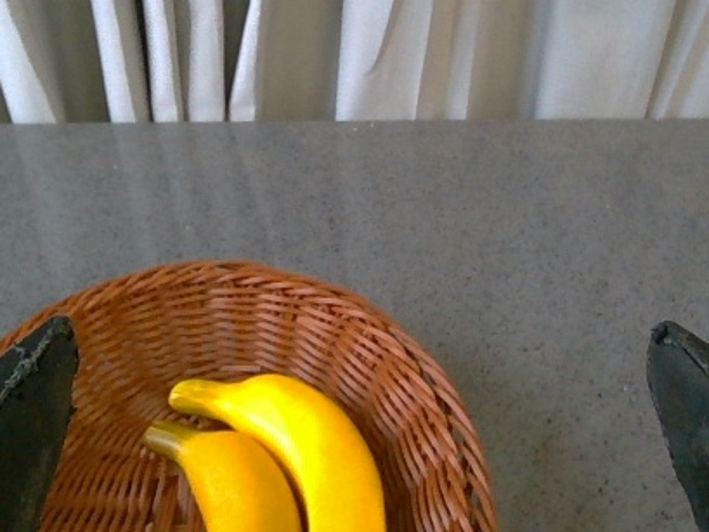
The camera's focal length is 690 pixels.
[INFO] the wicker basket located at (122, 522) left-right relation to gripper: Left.
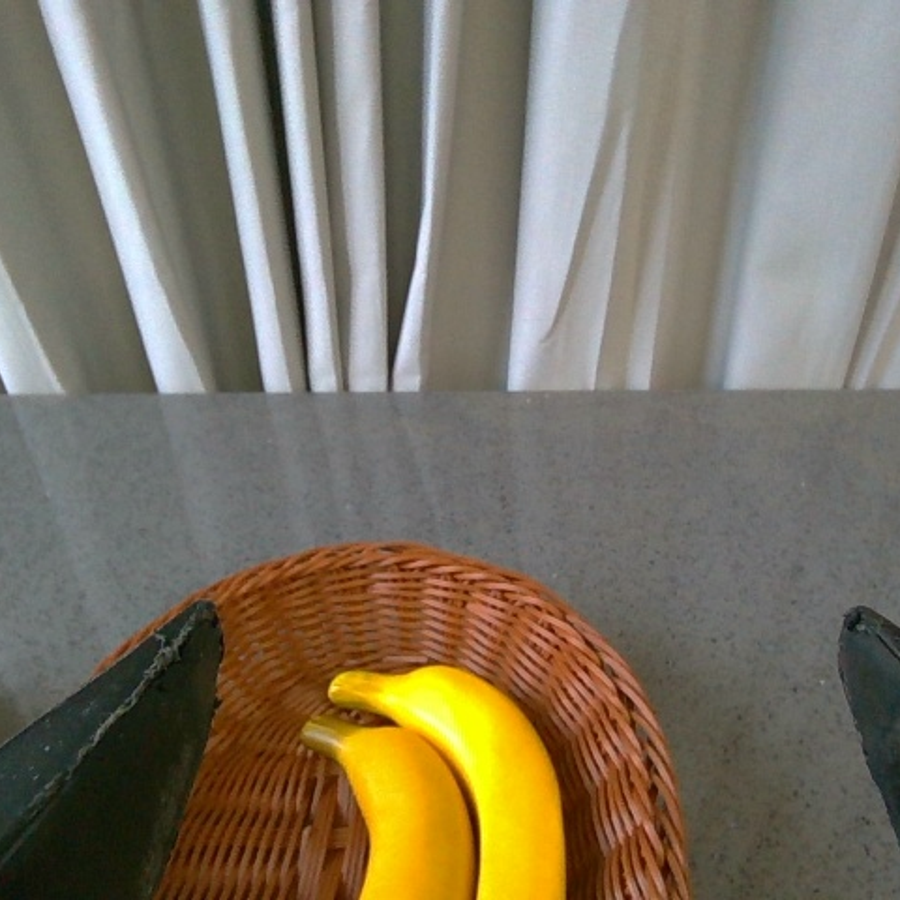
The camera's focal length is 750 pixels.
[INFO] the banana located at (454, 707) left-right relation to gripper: Left.
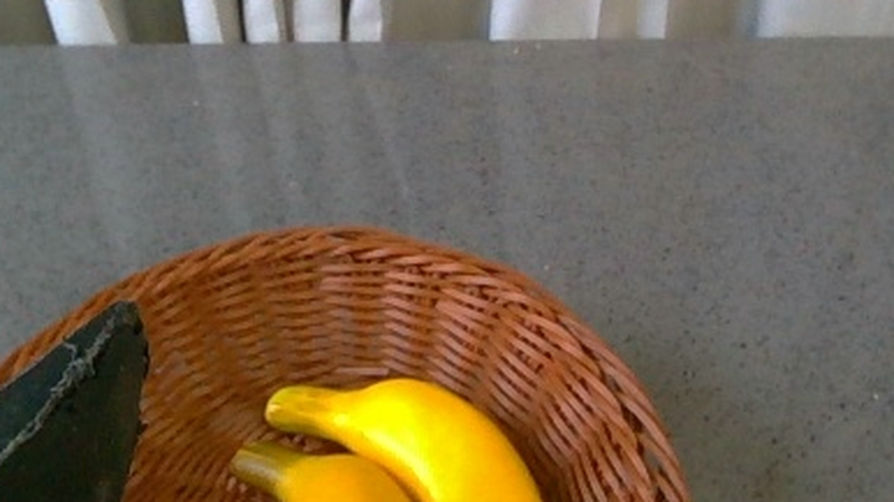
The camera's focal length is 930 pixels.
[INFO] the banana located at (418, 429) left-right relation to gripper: Left.
